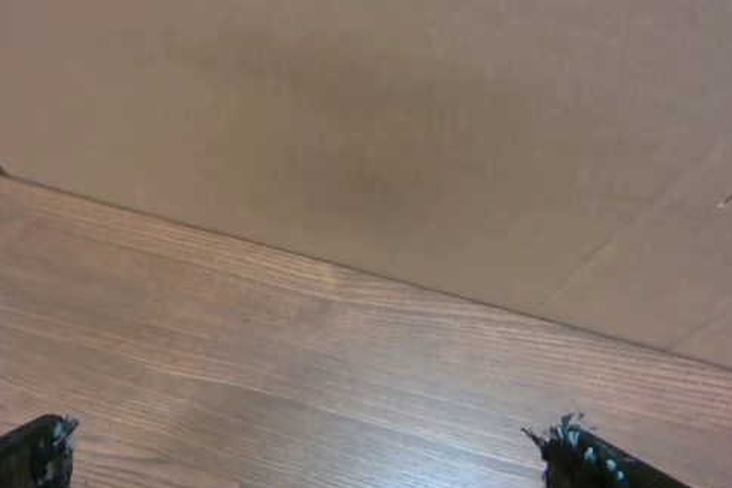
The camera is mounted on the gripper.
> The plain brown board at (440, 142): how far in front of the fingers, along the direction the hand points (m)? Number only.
0.315
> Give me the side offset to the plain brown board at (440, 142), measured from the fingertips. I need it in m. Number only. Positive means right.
0.096
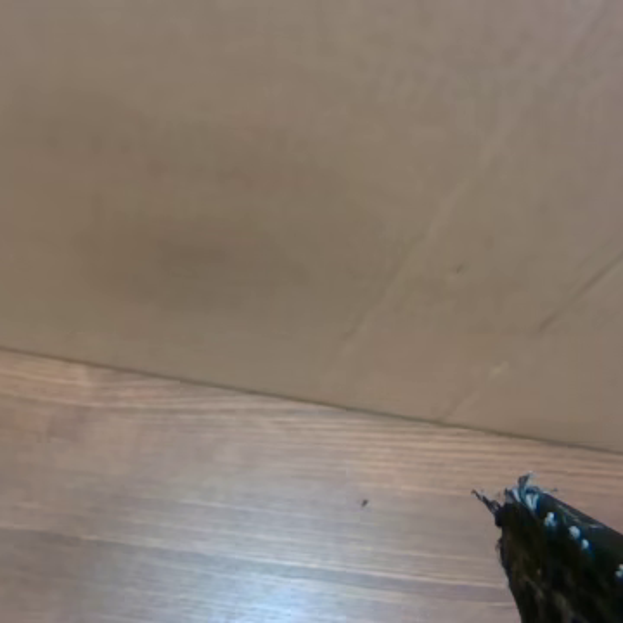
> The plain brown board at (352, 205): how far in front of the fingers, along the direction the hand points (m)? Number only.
0.295
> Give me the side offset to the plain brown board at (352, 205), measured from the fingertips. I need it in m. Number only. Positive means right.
0.075
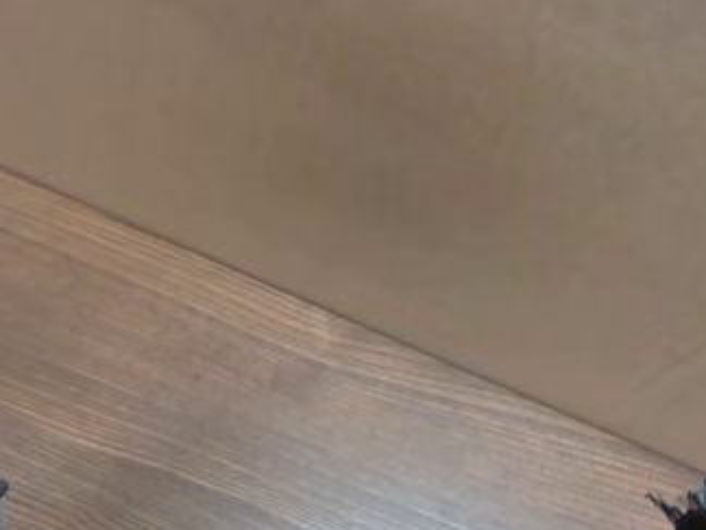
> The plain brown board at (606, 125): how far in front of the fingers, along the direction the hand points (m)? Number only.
0.278
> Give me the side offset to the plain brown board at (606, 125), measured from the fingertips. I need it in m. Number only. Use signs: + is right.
0.127
